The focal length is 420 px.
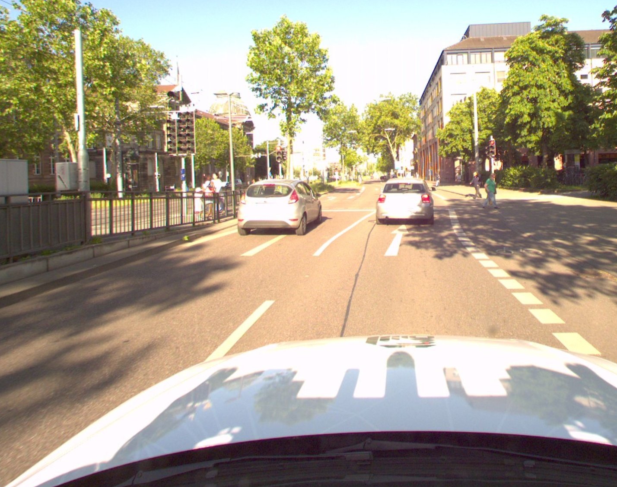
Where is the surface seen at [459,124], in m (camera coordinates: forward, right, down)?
(40.10, 15.69, -12.01)

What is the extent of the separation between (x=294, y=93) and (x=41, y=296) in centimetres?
2002

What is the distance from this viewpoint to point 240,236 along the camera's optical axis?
37.2 feet

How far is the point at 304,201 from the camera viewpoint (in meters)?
11.1

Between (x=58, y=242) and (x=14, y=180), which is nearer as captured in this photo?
(x=14, y=180)

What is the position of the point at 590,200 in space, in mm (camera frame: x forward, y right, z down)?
(16817, 12729, -1768)

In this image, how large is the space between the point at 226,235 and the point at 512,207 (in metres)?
11.8

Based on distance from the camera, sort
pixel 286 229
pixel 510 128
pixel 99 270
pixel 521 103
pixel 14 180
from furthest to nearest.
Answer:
1. pixel 510 128
2. pixel 521 103
3. pixel 286 229
4. pixel 99 270
5. pixel 14 180

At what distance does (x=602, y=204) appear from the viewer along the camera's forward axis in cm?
1468

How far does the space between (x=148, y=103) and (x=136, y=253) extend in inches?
1589

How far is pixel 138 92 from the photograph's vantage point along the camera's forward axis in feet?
146

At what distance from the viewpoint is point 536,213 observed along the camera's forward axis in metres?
13.4

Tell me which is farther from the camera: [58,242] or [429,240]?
[429,240]

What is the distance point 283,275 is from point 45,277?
10.8 feet

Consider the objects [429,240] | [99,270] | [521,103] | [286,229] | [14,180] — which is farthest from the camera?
[521,103]

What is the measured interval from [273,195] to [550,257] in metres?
7.61

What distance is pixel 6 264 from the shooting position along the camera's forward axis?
6904 millimetres

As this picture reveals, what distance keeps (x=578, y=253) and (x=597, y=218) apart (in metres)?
5.41

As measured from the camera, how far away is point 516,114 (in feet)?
80.7

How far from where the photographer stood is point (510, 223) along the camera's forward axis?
11.8 metres

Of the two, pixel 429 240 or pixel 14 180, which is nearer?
pixel 14 180

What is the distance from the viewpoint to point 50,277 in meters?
7.05

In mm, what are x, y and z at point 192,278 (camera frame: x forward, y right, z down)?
(7007, -1654, 467)
